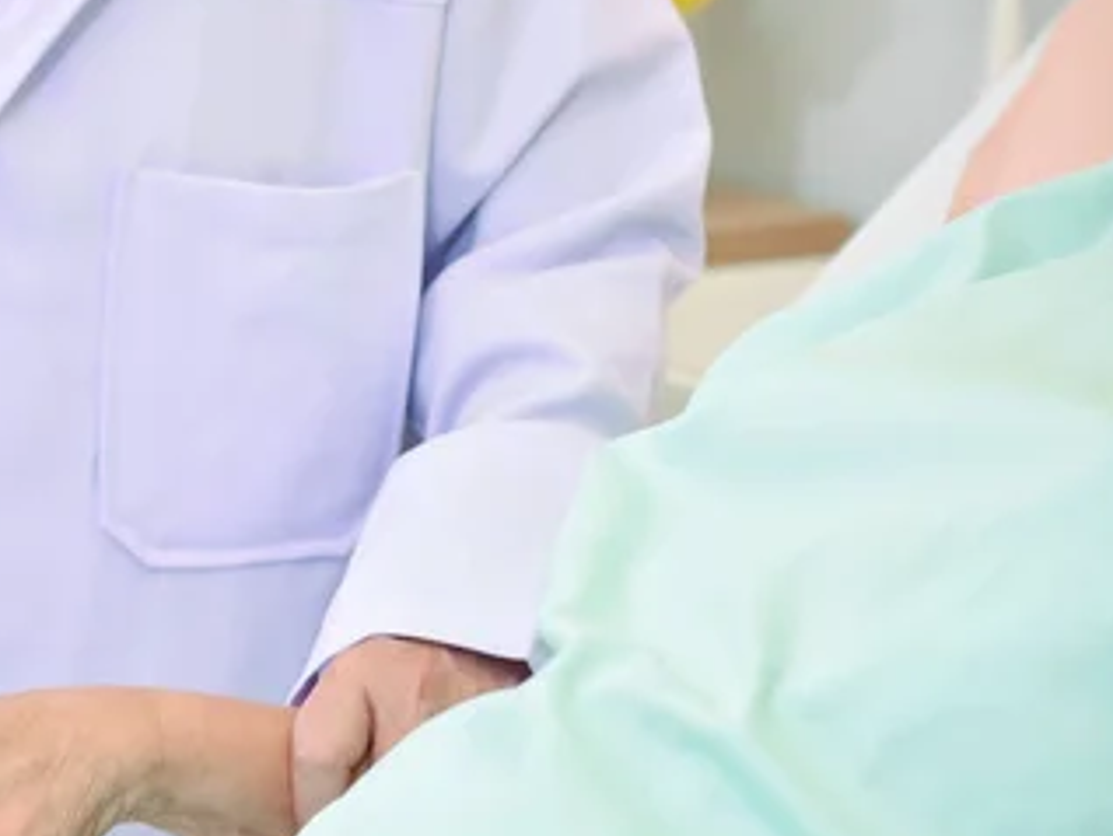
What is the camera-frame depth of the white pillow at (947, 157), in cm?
162.9
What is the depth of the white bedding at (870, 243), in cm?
172.2
